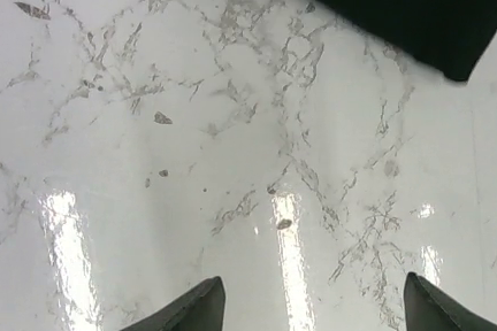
What's the horizontal offset of the black cloth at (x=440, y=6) from the tool tip in this view? Tell me briefly. Best guess: 0.093 metres to the right.
How far ahead of your fingertips is the black cloth, counting only the way the gripper faces? Tell me briefly. 0.260 metres ahead.
